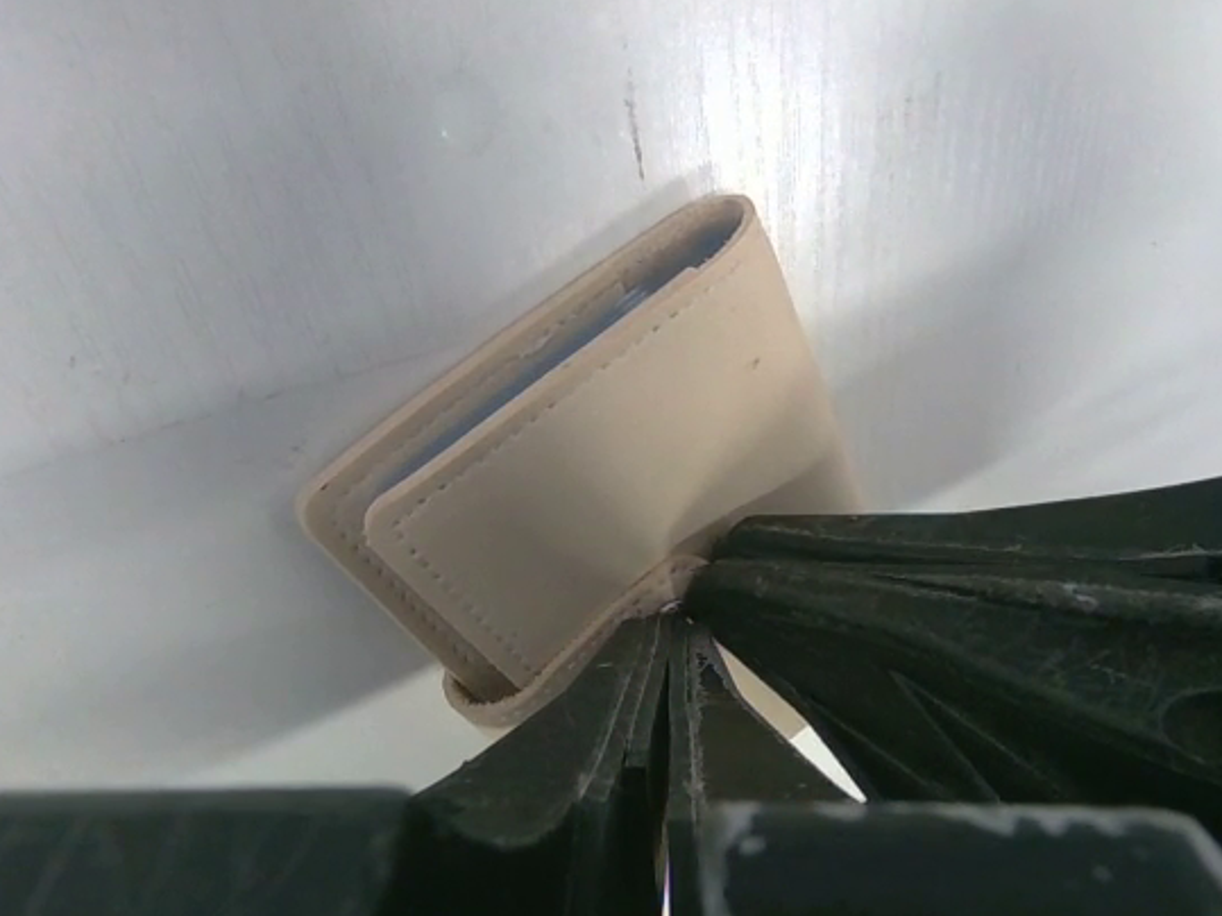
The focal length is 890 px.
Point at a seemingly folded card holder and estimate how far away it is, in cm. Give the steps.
Position in the image: (617, 459)
Opposite edges: (382, 603), (804, 332)
Size in the image = √((804 − 382)² + (603 − 332)²) = 502 px
Actual size ≈ 7.6 cm
Depth = focal length × actual size ÷ size in the image = 890 × 7.6 ÷ 502 = 13.5 cm
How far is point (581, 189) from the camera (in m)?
0.12
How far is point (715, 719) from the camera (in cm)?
9.7
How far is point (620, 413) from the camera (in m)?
0.13
